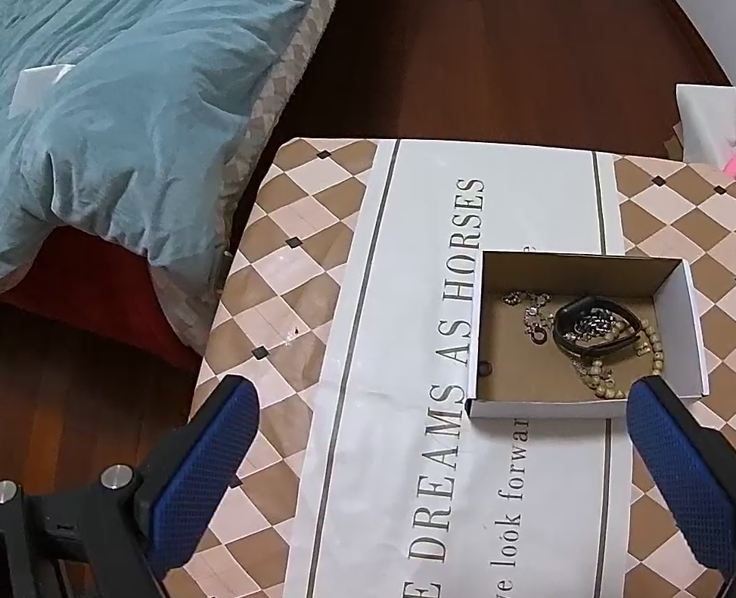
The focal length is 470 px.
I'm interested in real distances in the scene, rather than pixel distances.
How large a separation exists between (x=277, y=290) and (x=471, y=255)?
19.1cm

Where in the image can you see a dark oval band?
[591, 326]

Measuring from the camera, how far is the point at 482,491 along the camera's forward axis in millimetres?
341

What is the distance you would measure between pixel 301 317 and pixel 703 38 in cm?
153.9

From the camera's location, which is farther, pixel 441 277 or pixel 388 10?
pixel 388 10

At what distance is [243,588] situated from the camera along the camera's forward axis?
33.3cm

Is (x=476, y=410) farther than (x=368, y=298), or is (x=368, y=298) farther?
(x=368, y=298)

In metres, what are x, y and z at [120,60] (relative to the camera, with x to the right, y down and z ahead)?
(-0.295, -0.255, 0.425)

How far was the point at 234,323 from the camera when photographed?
44.4 centimetres

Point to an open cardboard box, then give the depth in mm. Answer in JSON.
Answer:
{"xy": [690, 328], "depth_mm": 299}

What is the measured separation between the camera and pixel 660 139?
3.290ft

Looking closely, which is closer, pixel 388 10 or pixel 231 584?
pixel 231 584

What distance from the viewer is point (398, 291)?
431 millimetres

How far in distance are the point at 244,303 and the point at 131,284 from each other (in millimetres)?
202

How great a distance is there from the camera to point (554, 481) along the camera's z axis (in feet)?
1.092

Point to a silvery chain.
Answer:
[530, 310]

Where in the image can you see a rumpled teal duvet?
[110, 33]

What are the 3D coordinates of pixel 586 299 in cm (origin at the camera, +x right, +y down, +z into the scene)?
(18.0, 0.3, 35.6)

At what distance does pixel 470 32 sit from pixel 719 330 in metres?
1.303

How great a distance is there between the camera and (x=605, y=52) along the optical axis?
1.178m

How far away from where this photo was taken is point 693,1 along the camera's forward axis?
103.8cm
